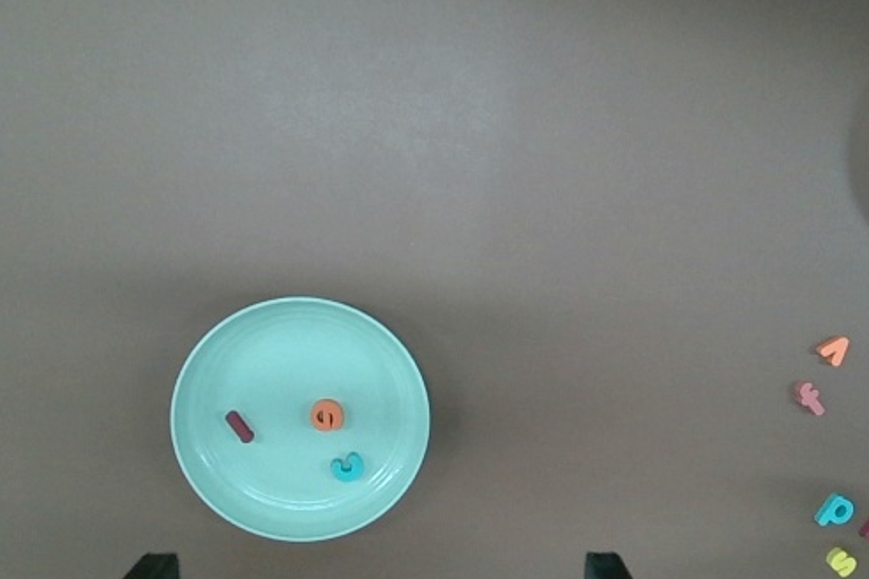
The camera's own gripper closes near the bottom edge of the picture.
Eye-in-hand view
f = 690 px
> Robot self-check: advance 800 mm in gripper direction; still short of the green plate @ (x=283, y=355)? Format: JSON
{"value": false}
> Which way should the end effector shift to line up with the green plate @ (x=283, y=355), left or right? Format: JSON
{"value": "left"}
